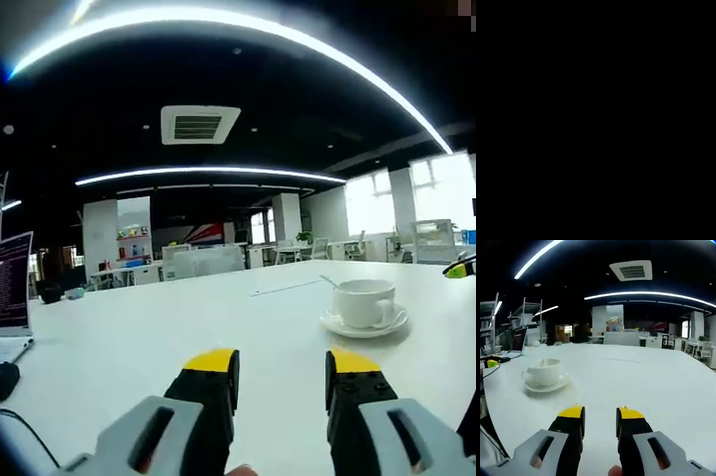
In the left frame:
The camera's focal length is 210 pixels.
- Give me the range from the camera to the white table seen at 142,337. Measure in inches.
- Its depth is about 13.6 inches.
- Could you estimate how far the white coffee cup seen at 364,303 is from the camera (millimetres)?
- Close to 232 millimetres.
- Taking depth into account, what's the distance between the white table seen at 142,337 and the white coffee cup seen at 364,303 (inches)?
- About 15.4 inches, straight-line.
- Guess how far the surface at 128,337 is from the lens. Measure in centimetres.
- Around 34.6 centimetres.
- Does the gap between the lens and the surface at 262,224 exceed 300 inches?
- no
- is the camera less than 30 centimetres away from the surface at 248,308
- no
